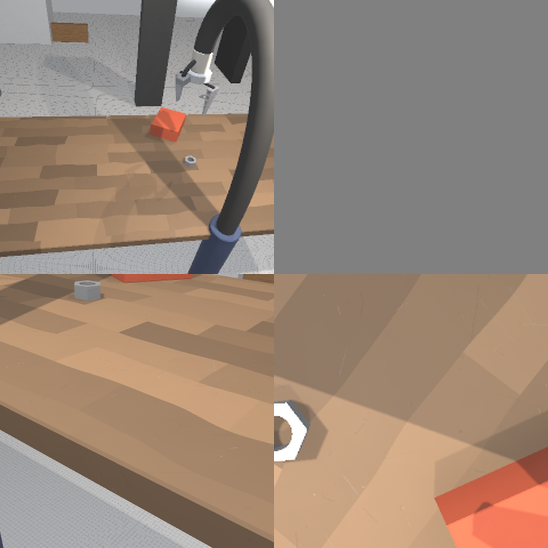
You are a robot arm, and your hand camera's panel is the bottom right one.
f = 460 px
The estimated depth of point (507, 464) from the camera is 34 cm.
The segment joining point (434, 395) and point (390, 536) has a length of 11 cm.
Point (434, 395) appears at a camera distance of 33 cm.
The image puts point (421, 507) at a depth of 34 cm.
